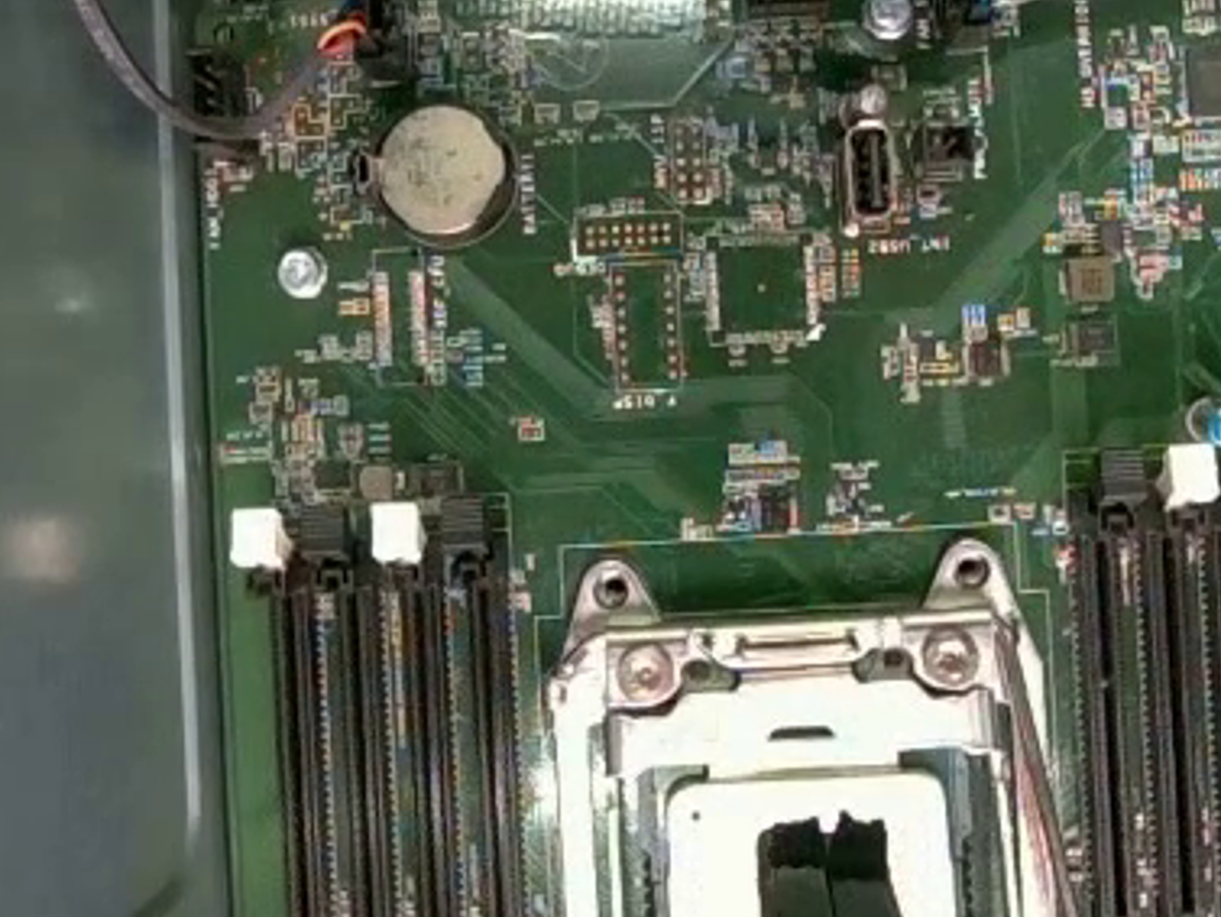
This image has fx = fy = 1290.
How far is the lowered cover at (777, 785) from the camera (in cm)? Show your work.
Physical span ≈ 7.7 cm
Opposite edges: (545, 798), (1047, 771)
Apparent span = √((1047 - 545)² + (798 - 771)²) = 503 px
Distance from the camera = focal length × physical span / apparent span = 1290 × 7.7 / 503 = 19.7 cm
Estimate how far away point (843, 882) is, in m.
0.134
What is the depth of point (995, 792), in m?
0.195
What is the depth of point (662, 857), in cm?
19.4
